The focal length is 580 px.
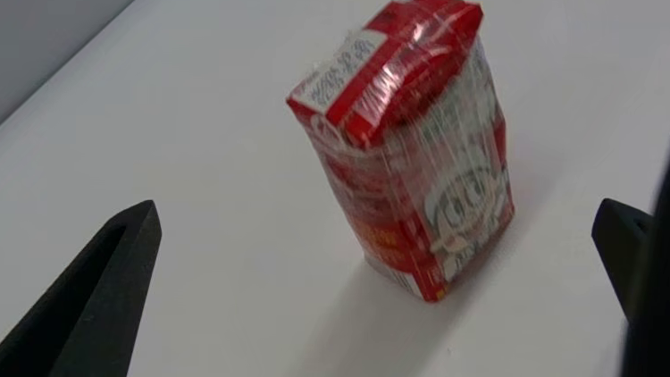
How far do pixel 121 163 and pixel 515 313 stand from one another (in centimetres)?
20.6

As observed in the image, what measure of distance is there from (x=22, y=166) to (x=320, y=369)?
8.69 inches

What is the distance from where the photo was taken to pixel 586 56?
24.2 centimetres

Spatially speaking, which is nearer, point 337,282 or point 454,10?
point 454,10

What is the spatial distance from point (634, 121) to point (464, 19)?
0.347 ft

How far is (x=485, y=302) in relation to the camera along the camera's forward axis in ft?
0.630

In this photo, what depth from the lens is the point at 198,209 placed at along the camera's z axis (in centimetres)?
25.9

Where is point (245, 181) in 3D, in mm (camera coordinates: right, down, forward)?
(-40, -2, 261)

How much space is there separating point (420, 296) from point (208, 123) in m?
0.150

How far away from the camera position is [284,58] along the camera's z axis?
303 millimetres

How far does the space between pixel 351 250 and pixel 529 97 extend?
97 millimetres

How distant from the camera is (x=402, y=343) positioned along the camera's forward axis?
19.2cm

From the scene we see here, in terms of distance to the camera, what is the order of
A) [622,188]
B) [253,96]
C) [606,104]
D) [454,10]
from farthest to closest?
1. [253,96]
2. [606,104]
3. [622,188]
4. [454,10]

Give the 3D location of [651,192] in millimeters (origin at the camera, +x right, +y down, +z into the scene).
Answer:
(109, 2, 197)

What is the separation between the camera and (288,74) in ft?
0.966

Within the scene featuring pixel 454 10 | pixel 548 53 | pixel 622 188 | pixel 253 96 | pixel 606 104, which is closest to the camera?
pixel 454 10

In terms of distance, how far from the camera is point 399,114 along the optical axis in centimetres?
14.2

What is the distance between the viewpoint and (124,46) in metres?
0.358

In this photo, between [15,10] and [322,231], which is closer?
[322,231]

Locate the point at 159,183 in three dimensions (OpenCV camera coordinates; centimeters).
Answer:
(-8.4, -0.2, 27.8)

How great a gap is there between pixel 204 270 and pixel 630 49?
196 mm

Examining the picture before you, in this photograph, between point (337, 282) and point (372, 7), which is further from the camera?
point (372, 7)

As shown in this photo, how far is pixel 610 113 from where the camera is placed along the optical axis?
22.2 centimetres
